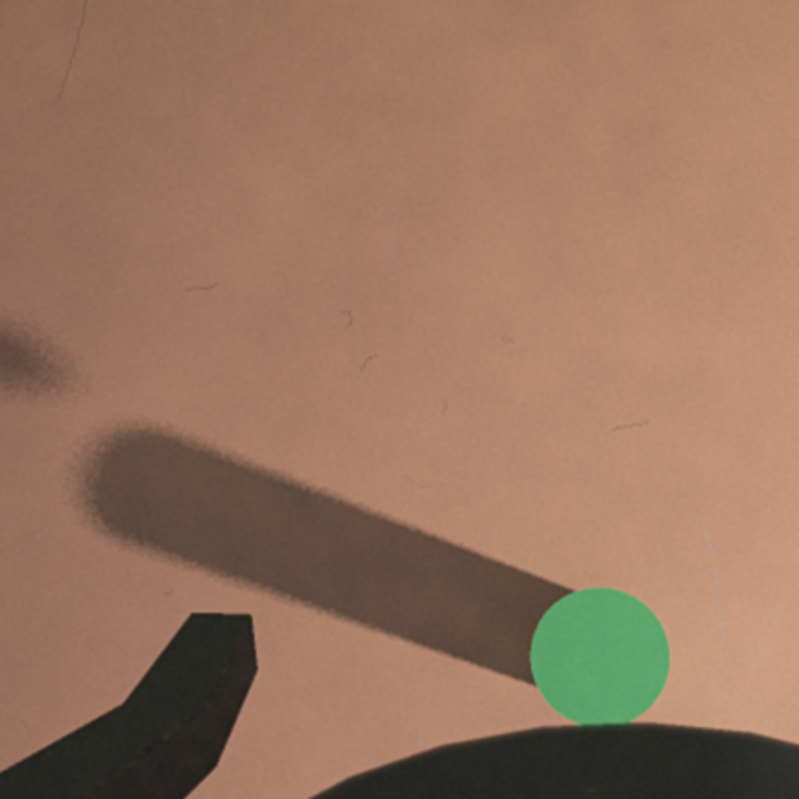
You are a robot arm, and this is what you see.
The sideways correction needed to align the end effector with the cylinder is 0.9 centimetres right.
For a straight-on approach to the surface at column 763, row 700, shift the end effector 5.8 centimetres right and 7.1 centimetres down.
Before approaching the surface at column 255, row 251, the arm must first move 8.5 centimetres left and 3.1 centimetres up.
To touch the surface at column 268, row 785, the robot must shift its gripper 7.5 centimetres left, 9.5 centimetres down and 7.5 centimetres forward.
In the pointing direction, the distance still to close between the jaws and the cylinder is 3.4 centimetres.
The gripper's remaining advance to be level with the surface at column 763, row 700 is 8.3 centimetres.
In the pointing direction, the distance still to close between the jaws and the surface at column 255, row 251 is 15.9 centimetres.
